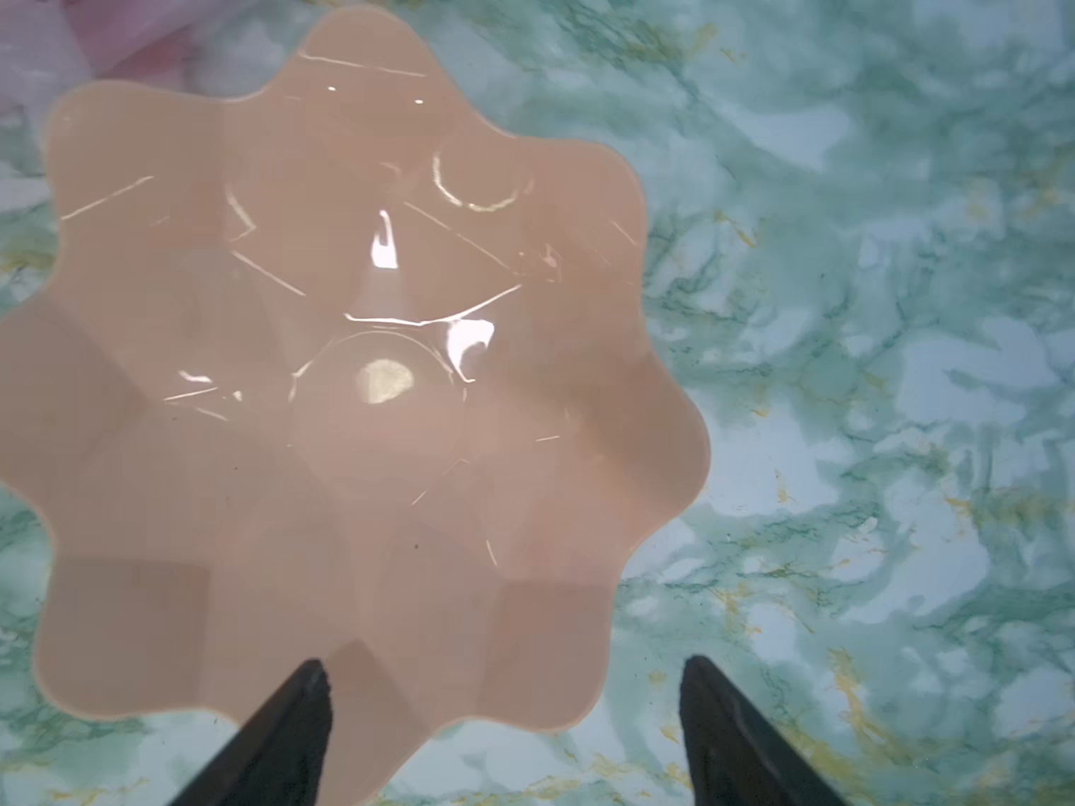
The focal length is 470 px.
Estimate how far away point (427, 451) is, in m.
0.218
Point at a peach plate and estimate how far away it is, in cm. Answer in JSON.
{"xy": [339, 422], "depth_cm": 21.4}
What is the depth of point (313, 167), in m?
0.174
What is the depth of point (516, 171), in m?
0.171
